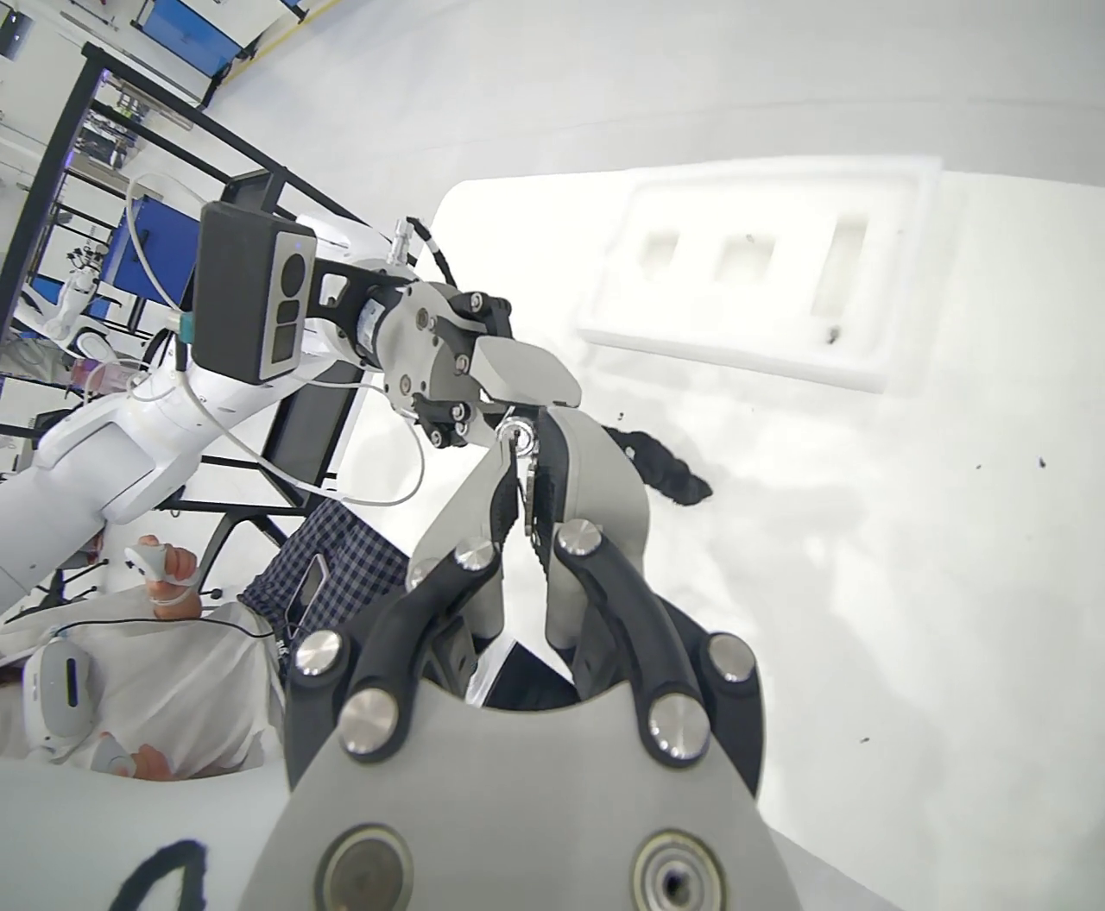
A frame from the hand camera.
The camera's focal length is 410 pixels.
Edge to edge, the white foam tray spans 28 centimetres.
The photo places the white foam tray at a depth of 39 centimetres.
